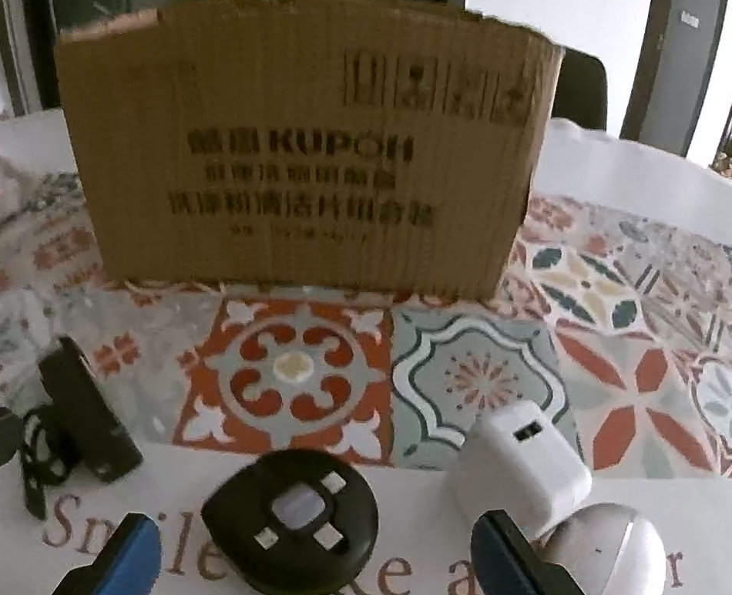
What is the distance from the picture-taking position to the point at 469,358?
235 mm

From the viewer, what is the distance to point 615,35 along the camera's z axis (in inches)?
47.82

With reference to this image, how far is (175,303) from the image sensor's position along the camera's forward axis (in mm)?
250

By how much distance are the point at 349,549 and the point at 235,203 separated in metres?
0.169

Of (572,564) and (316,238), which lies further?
(316,238)

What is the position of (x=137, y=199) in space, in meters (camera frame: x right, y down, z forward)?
(-0.116, -0.056, 0.224)

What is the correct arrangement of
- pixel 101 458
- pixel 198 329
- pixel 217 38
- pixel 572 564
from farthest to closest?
pixel 198 329 > pixel 217 38 > pixel 101 458 > pixel 572 564

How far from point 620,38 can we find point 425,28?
1.528 m

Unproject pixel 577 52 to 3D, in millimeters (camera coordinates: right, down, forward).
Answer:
(399, -474, 745)

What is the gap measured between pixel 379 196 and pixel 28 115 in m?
0.734

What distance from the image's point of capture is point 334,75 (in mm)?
186

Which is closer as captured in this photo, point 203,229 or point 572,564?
point 572,564

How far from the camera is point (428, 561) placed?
5.99 inches

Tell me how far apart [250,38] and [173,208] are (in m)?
0.098

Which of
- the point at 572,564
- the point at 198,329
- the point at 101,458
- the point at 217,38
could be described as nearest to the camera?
the point at 572,564

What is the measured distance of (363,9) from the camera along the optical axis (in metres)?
0.168

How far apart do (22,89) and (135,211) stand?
1734mm

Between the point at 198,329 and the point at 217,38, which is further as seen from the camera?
the point at 198,329

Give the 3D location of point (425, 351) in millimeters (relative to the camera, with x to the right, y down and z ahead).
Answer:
(30, 27, 236)

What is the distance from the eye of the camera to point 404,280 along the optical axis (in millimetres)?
260

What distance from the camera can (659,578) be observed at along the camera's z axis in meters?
0.124

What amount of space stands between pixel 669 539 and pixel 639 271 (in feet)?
0.734

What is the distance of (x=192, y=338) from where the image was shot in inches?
9.02
